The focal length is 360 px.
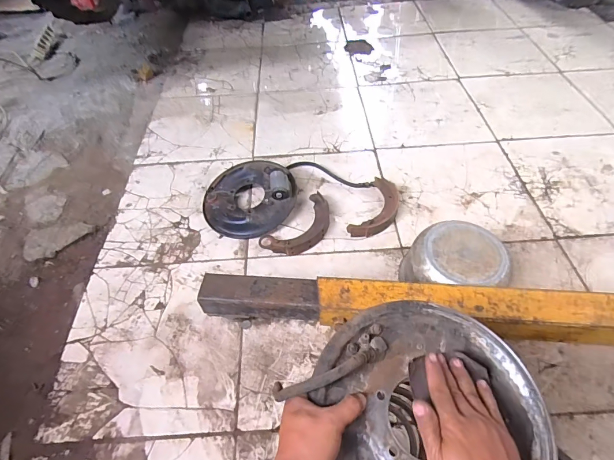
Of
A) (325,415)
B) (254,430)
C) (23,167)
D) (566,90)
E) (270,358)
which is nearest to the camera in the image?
(325,415)

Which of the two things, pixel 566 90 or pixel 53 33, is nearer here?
pixel 566 90

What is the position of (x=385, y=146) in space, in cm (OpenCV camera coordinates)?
(25.8, -27.8, 119.8)

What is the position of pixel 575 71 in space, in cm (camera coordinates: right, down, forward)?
(103.9, -61.5, 141.4)

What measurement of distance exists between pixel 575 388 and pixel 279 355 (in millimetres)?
598

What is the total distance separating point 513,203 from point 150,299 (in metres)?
1.00

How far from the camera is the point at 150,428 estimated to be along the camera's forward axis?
693mm

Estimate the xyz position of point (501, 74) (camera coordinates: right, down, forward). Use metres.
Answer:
(0.761, -0.610, 1.425)

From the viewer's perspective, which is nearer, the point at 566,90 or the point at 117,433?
the point at 117,433

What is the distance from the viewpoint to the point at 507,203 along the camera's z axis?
1.03 metres

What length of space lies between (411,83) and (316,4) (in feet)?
2.89

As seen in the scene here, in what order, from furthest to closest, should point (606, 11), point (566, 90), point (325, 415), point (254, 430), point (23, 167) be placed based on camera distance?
point (606, 11) → point (566, 90) → point (23, 167) → point (254, 430) → point (325, 415)

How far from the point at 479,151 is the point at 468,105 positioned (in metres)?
0.26

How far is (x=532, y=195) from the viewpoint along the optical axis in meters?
1.04

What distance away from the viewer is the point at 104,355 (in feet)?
2.59

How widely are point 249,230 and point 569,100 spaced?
1247mm

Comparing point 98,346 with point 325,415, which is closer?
point 325,415

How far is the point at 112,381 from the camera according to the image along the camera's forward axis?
0.75 meters

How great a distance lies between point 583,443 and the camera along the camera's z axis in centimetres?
66.5

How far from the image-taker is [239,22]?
5.949 feet

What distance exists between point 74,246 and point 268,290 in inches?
24.39

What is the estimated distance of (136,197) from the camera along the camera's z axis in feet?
3.55

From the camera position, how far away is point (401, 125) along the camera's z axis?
126.6cm
